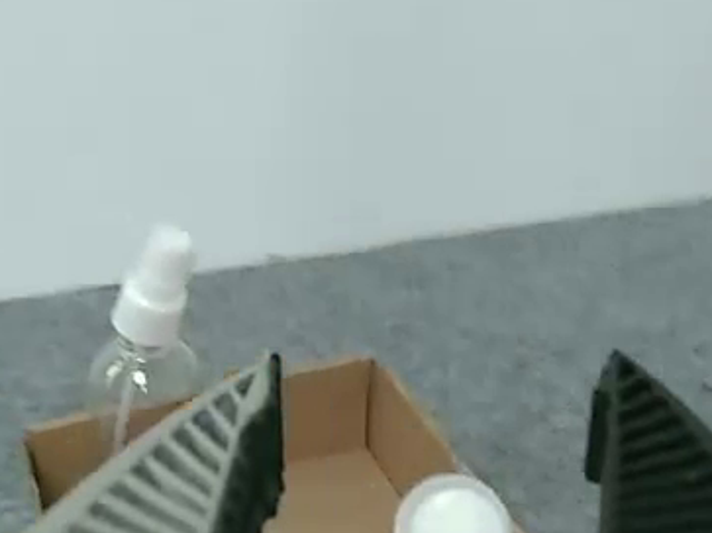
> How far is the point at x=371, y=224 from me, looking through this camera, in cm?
69.1cm
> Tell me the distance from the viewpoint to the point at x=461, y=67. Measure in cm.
64.8cm
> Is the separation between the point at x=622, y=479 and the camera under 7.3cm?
no
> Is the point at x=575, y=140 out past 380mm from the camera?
yes
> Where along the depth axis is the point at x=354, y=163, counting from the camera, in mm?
658mm
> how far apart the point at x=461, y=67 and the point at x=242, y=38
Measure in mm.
169mm
